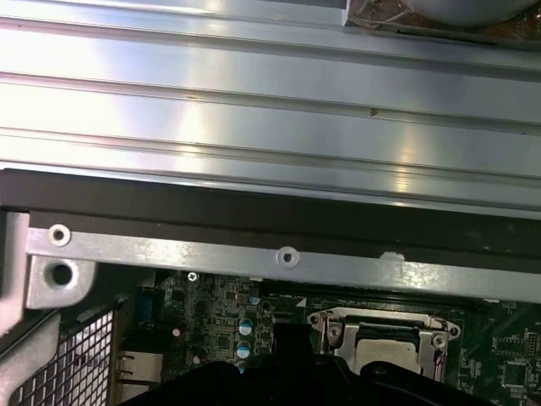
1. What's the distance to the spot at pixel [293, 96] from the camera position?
9.8 in.
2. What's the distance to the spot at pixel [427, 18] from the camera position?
9.5 in.
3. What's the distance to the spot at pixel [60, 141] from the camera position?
9.5 in.
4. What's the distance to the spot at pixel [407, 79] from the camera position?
9.9 in.
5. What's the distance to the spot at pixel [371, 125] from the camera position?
9.9 in.
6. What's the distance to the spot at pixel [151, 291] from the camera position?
8.6 in.
